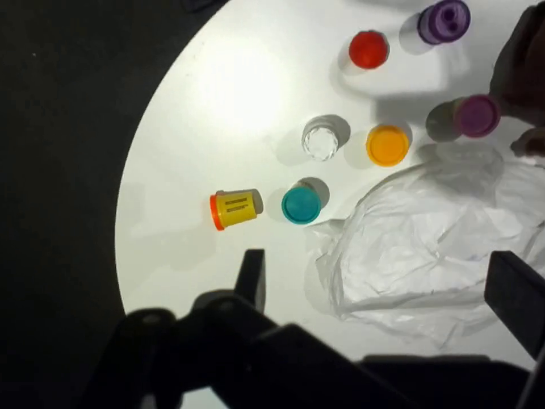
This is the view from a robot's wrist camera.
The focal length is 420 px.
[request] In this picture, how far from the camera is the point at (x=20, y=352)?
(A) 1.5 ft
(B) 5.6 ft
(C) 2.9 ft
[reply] B
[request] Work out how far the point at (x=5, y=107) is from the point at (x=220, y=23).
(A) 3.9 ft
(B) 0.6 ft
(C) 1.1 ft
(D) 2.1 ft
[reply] A
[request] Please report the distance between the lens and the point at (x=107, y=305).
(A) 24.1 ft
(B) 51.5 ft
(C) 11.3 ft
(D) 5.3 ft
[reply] D
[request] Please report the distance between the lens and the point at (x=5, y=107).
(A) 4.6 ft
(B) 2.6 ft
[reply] A
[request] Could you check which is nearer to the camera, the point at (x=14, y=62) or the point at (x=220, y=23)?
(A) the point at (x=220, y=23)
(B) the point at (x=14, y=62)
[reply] A
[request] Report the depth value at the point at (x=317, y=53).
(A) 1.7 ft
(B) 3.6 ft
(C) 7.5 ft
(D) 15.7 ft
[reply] A
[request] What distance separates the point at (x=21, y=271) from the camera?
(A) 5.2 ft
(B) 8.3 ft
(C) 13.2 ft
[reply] A
